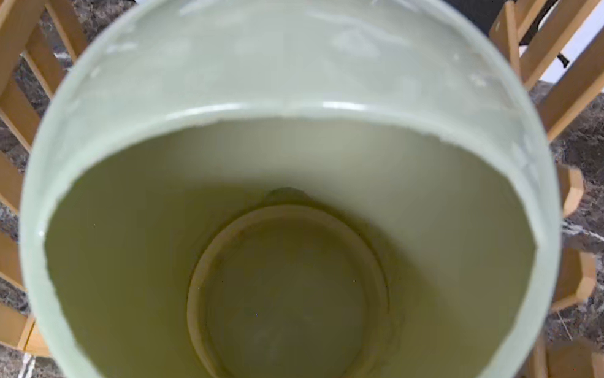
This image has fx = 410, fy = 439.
Which sits in front relative to the camera, point (550, 97) or point (490, 157)?
Point (490, 157).
Estimate the camera's range to point (338, 73). Give it in centimetres.
6.3 cm.
point (600, 141) or point (118, 112) nearer to camera
Point (118, 112).
Which is the far one, point (55, 157) or point (571, 98)?
Point (571, 98).
